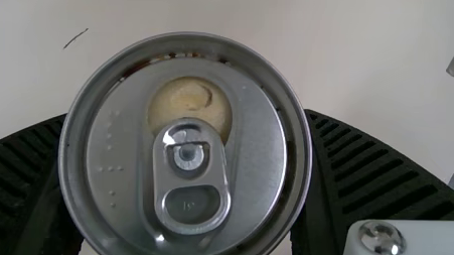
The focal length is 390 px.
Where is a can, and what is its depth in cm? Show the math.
Location: (185, 147)
Opposite edges: (58, 159), (310, 159)
Size in pixels = 310 - 58 = 252 px
True size ≈ 6.0 cm
Depth = focal length · true size / size in pixels = 390 · 6.0 / 252 = 9.3 cm
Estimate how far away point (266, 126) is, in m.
0.099
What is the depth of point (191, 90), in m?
0.101
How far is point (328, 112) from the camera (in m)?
0.279
